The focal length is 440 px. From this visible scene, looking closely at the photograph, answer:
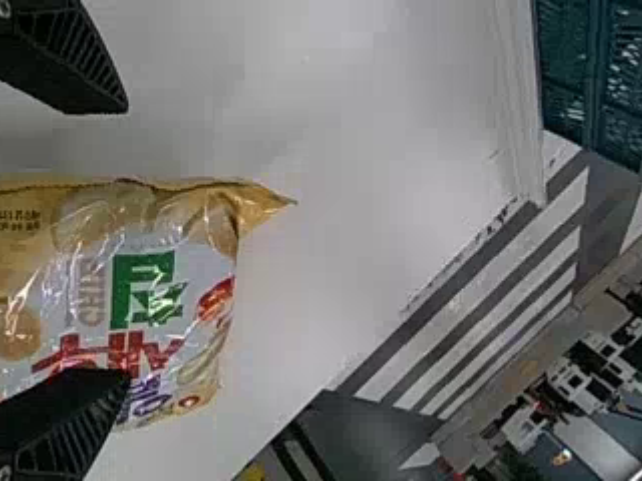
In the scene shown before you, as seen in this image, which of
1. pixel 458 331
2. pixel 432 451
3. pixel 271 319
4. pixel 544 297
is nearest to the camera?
pixel 271 319

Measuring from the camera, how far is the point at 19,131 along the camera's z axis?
0.208 m

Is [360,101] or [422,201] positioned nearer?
[360,101]

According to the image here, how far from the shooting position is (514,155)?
52.8cm

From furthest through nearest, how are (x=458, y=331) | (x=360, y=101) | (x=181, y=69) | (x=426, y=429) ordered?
(x=426, y=429), (x=458, y=331), (x=360, y=101), (x=181, y=69)

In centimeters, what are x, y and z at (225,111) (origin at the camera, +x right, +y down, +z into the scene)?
(-6.1, -8.3, 27.4)

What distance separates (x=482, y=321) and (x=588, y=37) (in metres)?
3.808

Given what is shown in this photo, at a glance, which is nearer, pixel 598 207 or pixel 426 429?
pixel 598 207

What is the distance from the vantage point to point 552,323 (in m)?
5.942

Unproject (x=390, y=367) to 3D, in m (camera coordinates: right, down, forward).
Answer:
(0.493, 0.922, 3.196)

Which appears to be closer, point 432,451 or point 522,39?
point 522,39

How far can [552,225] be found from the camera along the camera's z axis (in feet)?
11.052

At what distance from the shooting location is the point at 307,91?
303 mm

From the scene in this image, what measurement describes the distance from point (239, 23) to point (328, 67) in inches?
2.97

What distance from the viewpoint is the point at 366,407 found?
3480 mm

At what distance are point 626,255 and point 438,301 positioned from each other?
13.567 ft

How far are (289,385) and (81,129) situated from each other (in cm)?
42.9

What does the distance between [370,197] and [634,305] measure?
703.2cm

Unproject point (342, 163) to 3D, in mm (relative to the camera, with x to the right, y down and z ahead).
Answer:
(17, -65, 369)

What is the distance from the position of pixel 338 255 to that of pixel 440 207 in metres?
0.147

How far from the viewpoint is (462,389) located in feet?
17.189

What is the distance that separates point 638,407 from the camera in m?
11.050

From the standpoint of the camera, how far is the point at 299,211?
374mm
